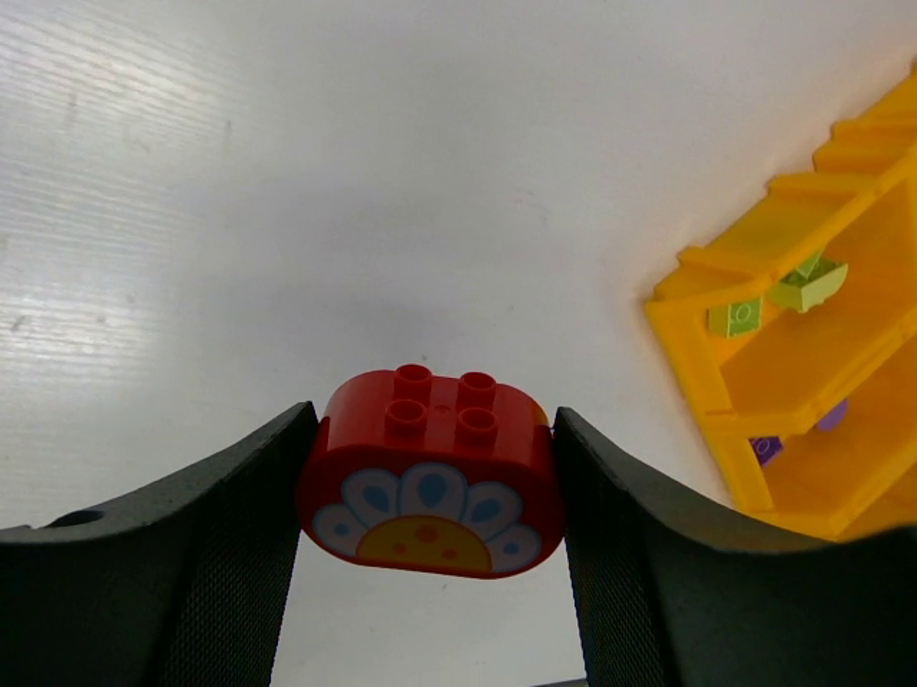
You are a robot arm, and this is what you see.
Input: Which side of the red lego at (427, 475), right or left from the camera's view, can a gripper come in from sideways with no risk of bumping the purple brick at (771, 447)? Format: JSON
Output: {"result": "left"}
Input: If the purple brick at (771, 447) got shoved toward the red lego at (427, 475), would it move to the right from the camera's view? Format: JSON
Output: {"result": "no"}
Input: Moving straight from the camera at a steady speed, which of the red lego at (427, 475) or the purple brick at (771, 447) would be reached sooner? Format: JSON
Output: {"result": "the red lego"}
